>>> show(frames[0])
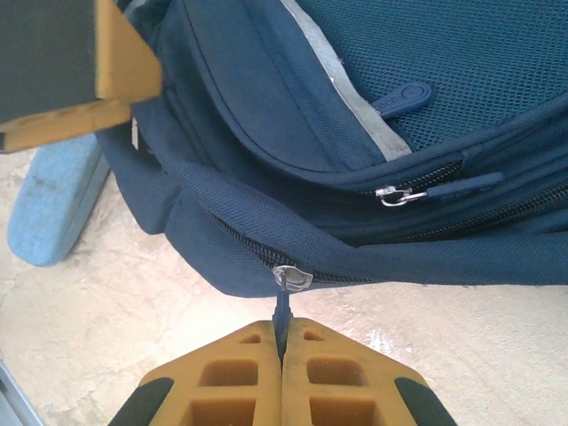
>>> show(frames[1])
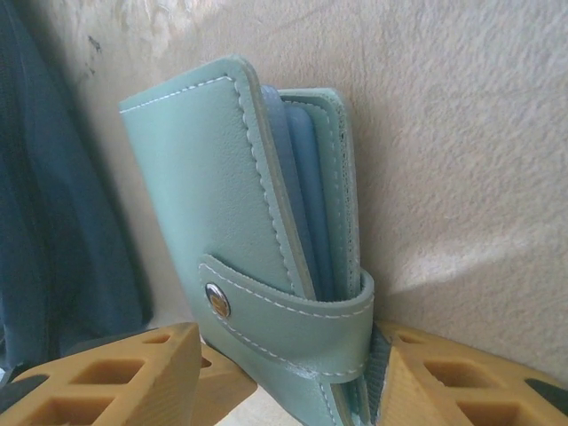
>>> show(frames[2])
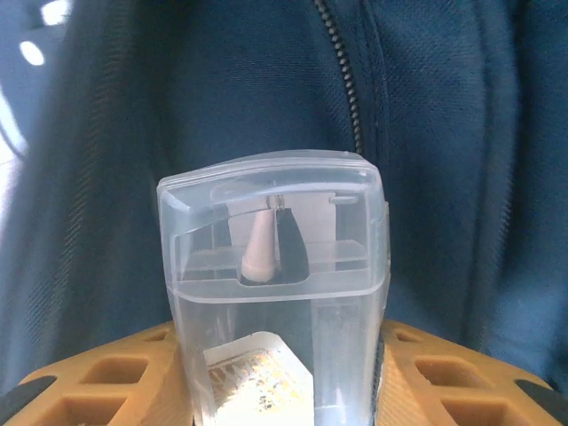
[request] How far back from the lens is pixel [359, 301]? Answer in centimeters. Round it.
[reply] 7
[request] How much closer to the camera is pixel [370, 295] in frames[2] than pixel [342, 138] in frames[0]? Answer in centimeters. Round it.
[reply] 6
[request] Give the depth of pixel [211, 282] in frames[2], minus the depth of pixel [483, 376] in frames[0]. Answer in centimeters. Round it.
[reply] -12
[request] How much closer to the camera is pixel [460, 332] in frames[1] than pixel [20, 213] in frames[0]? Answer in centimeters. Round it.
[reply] 23
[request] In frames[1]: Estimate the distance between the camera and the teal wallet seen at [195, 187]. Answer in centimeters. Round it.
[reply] 8
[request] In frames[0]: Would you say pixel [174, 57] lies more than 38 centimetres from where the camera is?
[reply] No
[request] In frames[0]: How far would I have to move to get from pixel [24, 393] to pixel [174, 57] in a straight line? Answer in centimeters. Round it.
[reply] 33
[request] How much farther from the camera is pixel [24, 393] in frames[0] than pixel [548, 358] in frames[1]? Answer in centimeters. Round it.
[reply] 25
